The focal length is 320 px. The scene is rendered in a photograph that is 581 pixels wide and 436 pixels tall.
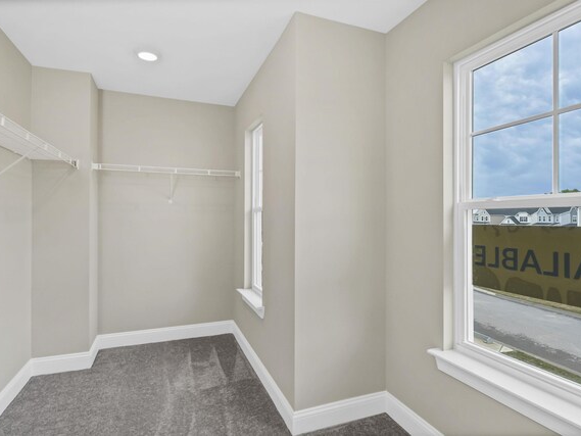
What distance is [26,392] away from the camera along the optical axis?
2.40 m

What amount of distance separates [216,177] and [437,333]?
267 cm

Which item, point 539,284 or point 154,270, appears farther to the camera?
point 154,270

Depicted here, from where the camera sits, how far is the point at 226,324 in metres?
3.54

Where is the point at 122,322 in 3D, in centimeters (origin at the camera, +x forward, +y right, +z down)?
(323, -169, 105)

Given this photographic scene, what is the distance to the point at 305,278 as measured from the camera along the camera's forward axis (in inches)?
75.1

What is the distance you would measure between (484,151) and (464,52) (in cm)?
50

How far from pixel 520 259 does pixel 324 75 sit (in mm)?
1456

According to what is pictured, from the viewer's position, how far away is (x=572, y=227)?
118 centimetres

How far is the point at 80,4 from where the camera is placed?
190 cm

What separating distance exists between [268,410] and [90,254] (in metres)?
1.99

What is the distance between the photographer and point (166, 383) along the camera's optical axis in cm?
250

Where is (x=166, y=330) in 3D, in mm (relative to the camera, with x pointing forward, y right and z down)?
(3350, -1289, 1176)

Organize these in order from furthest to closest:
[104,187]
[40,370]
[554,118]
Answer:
[104,187]
[40,370]
[554,118]

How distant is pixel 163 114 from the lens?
3.36 meters

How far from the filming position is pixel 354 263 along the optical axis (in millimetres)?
2014

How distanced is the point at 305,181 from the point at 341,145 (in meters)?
0.34

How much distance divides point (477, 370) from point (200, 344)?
102 inches

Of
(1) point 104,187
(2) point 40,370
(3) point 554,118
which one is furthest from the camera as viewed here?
(1) point 104,187

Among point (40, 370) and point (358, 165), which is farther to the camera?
point (40, 370)

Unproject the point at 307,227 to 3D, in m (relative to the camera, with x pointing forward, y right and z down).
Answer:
(1.92, 0.11, 0.06)

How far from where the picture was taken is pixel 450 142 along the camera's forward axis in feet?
5.47
